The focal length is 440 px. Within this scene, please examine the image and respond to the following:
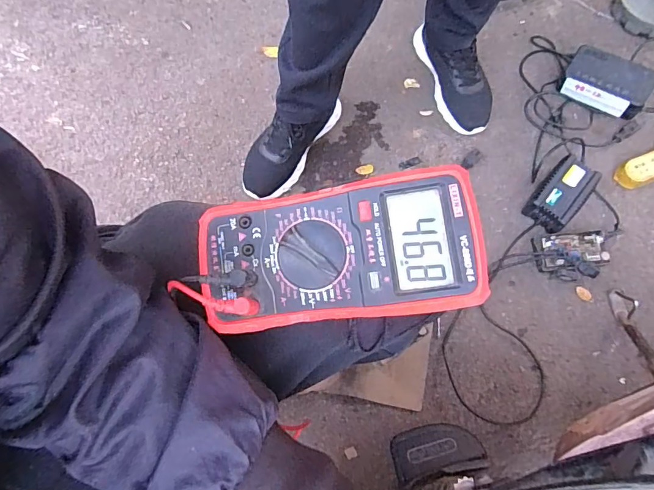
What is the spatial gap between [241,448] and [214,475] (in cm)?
2.0

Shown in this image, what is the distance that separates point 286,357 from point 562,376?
65.8cm

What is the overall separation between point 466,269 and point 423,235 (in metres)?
0.034

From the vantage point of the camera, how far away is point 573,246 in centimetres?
83.5

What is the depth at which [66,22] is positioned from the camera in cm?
100.2

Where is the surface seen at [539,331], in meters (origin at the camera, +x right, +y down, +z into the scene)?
(0.392, 0.160, 0.816)

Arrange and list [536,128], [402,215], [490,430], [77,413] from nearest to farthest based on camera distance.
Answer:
[77,413]
[402,215]
[490,430]
[536,128]

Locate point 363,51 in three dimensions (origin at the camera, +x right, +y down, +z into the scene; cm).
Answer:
(8.2, -43.8, 99.9)

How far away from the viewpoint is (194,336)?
11.21 inches

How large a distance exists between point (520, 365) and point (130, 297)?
29.18 inches

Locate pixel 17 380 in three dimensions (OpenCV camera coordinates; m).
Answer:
(-0.157, 0.069, 0.224)

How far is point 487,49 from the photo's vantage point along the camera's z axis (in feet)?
3.225

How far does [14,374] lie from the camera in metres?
0.222

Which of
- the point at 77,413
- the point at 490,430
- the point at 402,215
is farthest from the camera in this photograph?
the point at 490,430

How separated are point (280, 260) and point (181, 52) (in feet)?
2.879

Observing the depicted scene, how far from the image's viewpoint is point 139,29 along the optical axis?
100.1cm

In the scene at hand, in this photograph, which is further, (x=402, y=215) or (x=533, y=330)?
(x=533, y=330)

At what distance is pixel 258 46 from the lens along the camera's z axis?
99.0 cm

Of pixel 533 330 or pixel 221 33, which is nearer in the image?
pixel 533 330

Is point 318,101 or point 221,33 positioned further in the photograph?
point 221,33

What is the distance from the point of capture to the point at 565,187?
83.4 cm

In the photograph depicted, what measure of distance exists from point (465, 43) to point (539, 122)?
0.762ft

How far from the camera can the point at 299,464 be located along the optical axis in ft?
0.881
